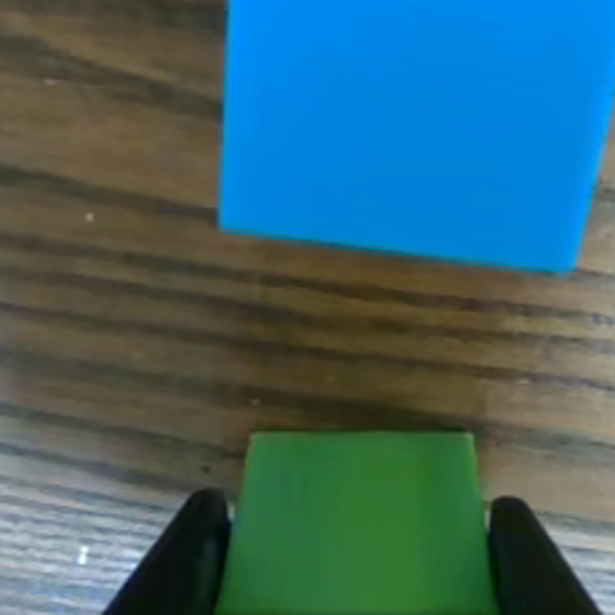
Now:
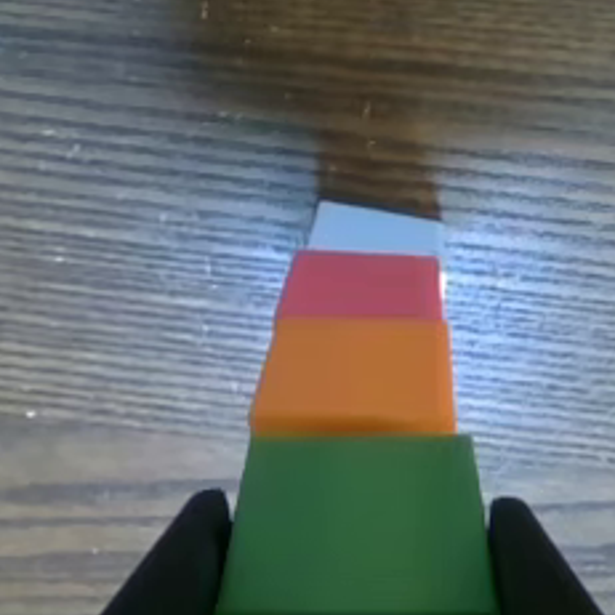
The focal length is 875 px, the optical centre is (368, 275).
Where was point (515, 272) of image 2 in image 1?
out of view
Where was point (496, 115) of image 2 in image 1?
out of view
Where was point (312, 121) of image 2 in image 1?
out of view
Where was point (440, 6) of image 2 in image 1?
hidden
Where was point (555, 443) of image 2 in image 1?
out of view
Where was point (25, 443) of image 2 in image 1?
out of view
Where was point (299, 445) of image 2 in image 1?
on the gripper
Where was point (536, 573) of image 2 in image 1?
on the gripper
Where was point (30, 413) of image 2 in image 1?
out of view
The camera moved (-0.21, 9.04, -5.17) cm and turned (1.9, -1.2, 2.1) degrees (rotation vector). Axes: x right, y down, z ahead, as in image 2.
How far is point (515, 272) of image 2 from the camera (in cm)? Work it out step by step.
Same point in image 1: out of view, so can't triangulate
Depth by eye ≈ 18.1 cm
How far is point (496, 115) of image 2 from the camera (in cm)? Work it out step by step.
Same point in image 1: out of view, so can't triangulate
Depth by eye ≈ 16.8 cm
